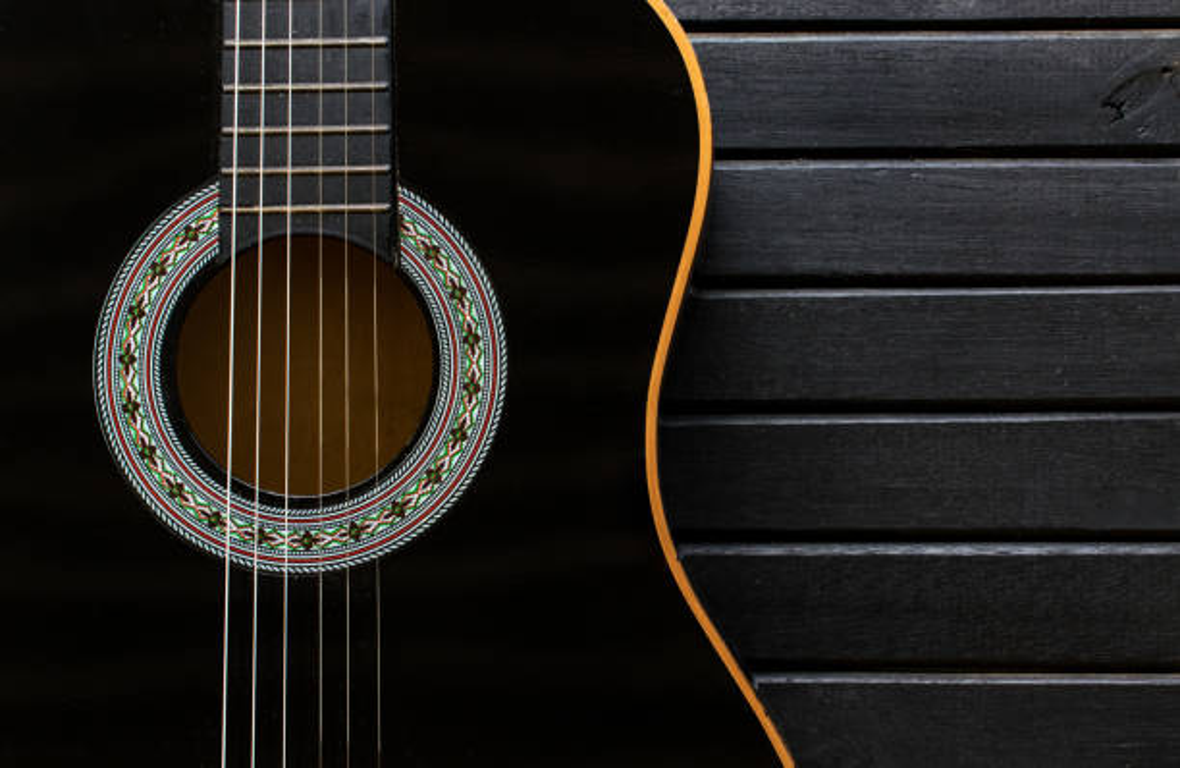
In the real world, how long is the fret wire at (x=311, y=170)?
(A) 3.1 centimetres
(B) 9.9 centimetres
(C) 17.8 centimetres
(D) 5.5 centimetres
D
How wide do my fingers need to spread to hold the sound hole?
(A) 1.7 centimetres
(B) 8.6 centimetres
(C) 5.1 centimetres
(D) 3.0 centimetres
B
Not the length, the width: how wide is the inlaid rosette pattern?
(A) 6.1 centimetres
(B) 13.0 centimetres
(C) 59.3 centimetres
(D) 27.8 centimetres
B
